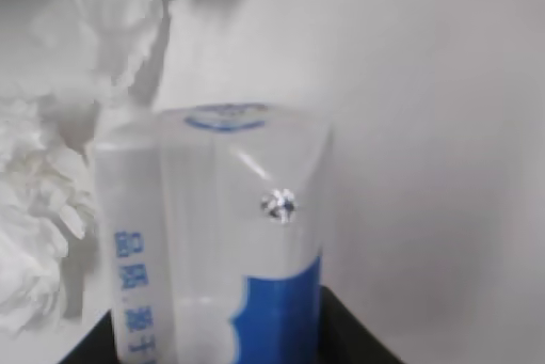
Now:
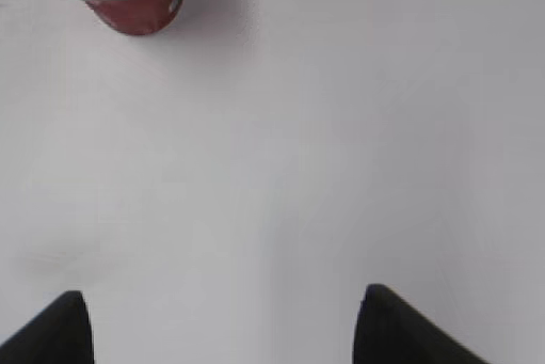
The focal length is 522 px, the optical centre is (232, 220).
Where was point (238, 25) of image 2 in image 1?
out of view
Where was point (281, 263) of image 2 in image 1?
out of view
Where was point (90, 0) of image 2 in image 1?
out of view
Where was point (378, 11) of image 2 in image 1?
out of view
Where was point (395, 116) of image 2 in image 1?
out of view
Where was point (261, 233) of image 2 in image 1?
out of view
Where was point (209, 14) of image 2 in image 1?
out of view
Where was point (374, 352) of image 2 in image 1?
on the gripper
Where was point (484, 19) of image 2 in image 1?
out of view
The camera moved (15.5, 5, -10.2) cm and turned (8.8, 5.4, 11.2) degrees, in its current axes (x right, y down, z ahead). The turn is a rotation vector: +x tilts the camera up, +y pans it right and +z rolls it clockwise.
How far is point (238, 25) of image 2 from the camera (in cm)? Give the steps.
In image 1: out of view, so can't triangulate
Depth: about 30.9 cm
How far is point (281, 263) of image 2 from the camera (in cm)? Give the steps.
In image 1: out of view, so can't triangulate
Depth: about 32.5 cm
